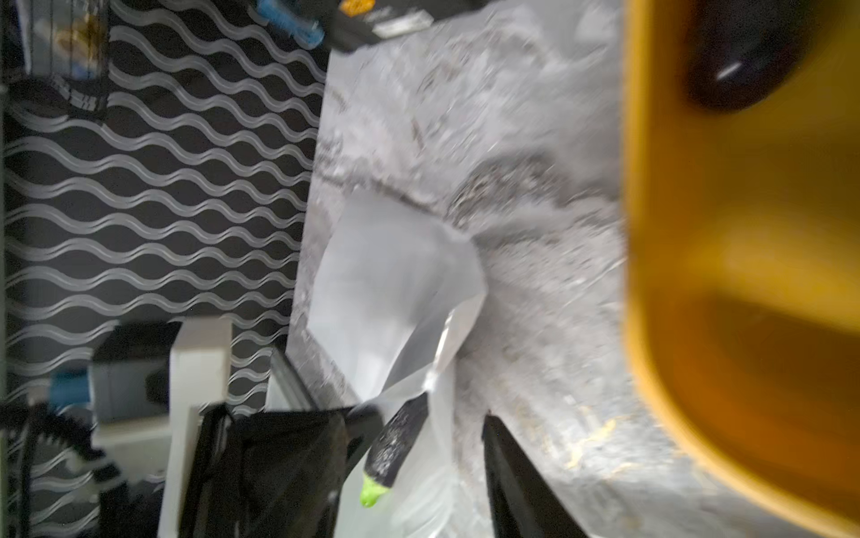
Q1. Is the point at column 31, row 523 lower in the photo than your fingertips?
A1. yes

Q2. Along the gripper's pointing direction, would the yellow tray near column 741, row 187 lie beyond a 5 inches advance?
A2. no

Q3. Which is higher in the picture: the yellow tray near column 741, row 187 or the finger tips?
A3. the yellow tray near column 741, row 187

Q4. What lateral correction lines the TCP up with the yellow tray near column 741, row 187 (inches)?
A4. 6.6 inches to the right

